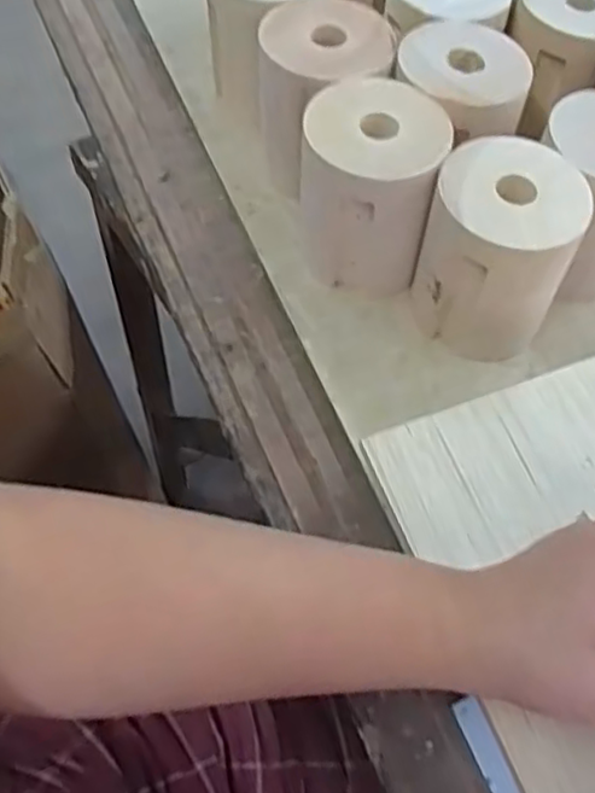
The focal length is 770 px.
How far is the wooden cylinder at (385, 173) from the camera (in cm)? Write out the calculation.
Opposite edges: (376, 77), (376, 294)
Actual span ≈ 12.6 cm
Span in the image = 294 - 77 = 217 px
Distance = focal length · actual span / span in the image = 770 · 12.6 / 217 = 44.7 cm
